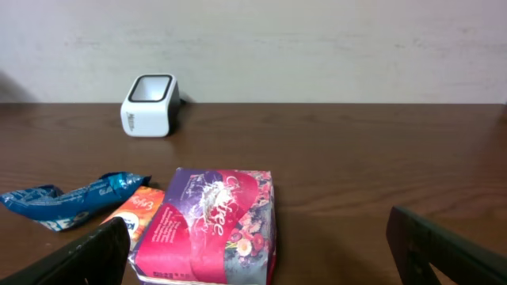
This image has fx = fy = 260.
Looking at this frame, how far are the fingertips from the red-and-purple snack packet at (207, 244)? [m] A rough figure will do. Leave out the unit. 0.14
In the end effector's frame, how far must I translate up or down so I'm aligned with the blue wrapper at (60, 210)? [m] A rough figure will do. down by 0.11
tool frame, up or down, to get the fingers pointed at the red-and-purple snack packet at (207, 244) down
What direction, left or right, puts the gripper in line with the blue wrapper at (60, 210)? left
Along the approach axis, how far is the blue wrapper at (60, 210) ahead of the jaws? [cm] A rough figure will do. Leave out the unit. 15
